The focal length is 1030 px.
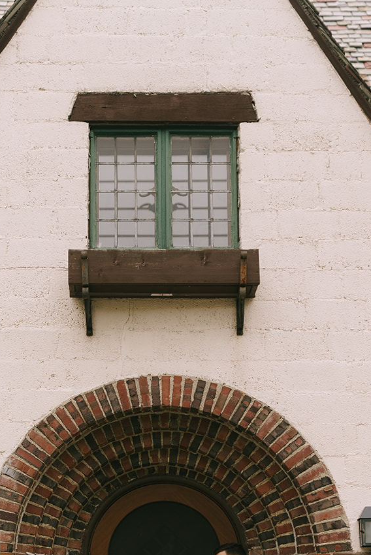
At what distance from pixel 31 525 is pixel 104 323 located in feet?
5.79

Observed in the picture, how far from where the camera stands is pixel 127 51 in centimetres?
918

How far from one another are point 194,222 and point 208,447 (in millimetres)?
1941

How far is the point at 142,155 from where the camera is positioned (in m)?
9.04

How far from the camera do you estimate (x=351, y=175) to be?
8938 mm

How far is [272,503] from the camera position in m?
8.57

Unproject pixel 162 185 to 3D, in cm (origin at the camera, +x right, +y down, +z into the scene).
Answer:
(-19, -79, 887)

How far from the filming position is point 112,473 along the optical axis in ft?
28.7

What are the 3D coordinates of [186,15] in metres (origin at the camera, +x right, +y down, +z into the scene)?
(0.01, -2.35, 9.32)

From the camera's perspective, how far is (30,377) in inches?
331

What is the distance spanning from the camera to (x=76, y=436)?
8.35 m

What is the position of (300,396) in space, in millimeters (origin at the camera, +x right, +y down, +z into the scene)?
(949, 986, 8473)

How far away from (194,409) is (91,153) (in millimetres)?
2397

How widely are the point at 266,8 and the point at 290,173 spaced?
5.22 feet

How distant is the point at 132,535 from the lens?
8992 mm

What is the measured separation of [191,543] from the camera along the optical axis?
9.01m

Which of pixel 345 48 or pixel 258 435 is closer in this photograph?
pixel 258 435

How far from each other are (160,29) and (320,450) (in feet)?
13.0

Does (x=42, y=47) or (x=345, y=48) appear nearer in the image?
(x=42, y=47)

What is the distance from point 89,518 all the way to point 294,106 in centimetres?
400

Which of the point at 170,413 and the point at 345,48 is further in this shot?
the point at 345,48
